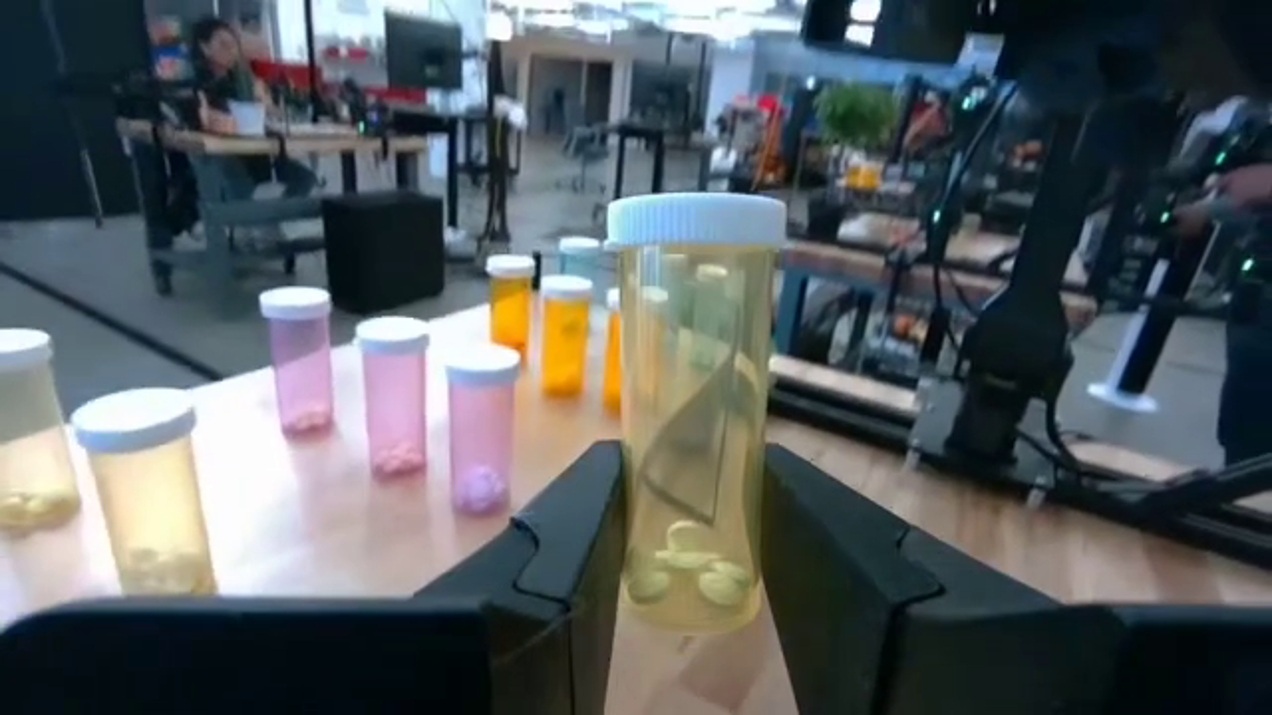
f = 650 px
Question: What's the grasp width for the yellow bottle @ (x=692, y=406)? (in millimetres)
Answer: 22 millimetres

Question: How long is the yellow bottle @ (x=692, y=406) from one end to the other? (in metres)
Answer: 0.064 metres, roughly.

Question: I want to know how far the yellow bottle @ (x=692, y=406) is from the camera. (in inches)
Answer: About 3.7 inches.

